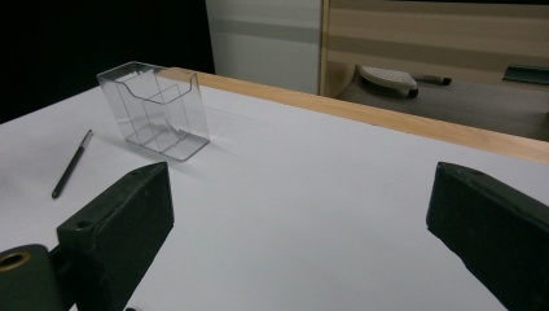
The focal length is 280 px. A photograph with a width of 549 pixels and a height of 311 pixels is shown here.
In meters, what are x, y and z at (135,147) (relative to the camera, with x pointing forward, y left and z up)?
(0.407, 0.201, 0.012)

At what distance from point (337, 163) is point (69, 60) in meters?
1.191

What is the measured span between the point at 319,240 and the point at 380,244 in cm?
5.6

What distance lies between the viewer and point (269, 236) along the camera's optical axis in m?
0.271

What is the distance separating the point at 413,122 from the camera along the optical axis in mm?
461

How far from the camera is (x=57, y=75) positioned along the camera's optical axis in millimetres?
1060

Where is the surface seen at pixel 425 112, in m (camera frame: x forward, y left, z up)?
(1.648, -0.890, 0.253)

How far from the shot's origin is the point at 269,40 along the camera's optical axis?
154.6 centimetres

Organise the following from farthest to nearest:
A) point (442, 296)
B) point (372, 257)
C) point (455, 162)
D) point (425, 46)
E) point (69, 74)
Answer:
point (425, 46) > point (69, 74) > point (455, 162) > point (372, 257) > point (442, 296)

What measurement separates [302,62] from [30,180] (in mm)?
1393

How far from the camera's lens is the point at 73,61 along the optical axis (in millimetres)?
1090

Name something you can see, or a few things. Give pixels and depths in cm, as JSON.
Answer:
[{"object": "organiser", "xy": [156, 109], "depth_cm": 33.2}]

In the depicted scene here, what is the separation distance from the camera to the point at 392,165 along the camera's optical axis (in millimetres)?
346

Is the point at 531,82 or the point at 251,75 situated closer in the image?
the point at 531,82

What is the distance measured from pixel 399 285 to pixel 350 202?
95 mm

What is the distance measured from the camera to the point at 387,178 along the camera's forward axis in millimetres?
329

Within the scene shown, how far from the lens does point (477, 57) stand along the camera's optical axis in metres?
1.172

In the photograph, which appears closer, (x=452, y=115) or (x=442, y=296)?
(x=442, y=296)
